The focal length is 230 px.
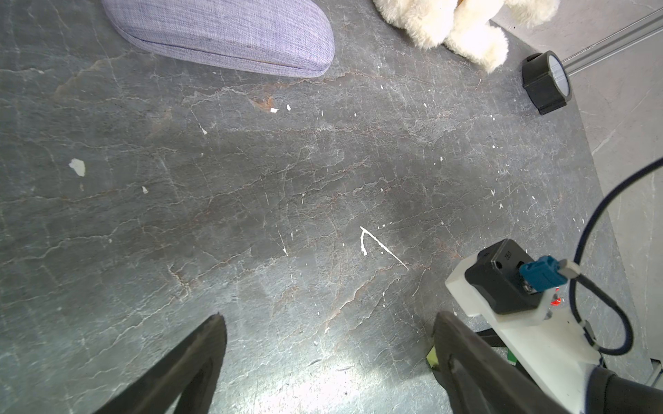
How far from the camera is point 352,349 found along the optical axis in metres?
0.19

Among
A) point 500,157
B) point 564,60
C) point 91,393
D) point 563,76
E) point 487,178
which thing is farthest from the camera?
point 564,60

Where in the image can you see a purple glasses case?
(221, 36)

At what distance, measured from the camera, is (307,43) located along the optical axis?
0.608 ft

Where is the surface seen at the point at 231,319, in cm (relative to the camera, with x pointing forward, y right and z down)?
(15.5, -6.6, 7.6)

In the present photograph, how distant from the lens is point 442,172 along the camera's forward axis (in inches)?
11.45

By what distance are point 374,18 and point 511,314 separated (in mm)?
314

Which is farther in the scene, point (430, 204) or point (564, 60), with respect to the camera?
point (564, 60)

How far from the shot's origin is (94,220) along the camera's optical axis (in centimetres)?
13.3

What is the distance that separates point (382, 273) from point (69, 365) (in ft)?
0.69

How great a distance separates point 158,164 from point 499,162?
434mm

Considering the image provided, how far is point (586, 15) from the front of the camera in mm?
513

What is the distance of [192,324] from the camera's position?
0.477ft

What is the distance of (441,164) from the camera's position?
0.961 feet

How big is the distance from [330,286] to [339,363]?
55 millimetres

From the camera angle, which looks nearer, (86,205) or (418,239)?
(86,205)

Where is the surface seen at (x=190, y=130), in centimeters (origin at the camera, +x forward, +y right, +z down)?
(16.6, -10.0, -4.5)

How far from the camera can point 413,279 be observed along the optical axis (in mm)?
236
